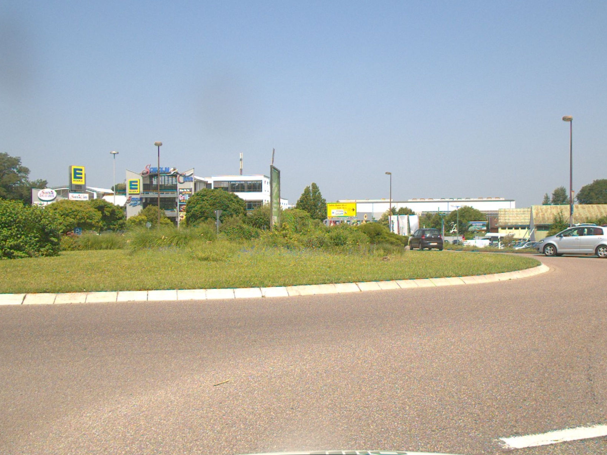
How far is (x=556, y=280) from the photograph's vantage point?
15.0 meters

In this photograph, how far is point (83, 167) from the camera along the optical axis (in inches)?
2682

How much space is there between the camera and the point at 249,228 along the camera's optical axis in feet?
189

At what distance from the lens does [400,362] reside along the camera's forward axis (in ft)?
21.2

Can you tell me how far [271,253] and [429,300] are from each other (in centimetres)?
666

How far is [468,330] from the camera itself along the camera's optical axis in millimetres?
8156

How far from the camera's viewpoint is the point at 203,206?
5940 cm

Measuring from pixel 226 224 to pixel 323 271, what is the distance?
151 ft

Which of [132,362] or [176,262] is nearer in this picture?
[132,362]

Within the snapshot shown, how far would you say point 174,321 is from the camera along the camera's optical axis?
28.9 ft

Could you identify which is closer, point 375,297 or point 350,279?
point 375,297

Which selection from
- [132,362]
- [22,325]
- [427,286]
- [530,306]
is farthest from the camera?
[427,286]

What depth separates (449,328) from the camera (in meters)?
8.22

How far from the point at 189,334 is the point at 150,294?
10.9 feet

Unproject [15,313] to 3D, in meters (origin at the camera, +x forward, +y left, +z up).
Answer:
(9.68, 4.46, -1.27)

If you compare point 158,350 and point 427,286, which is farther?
point 427,286

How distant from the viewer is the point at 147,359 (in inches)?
259

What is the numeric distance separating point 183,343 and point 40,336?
6.39 ft

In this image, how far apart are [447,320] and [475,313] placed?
3.59ft

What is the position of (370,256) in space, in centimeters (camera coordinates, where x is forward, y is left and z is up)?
(1820, -198, -81)

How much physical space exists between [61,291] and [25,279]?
239 centimetres

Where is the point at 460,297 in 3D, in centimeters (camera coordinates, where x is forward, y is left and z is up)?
(1138, -295, -124)

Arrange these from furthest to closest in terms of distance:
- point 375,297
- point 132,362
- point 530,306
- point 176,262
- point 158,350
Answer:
point 176,262 > point 375,297 > point 530,306 > point 158,350 > point 132,362
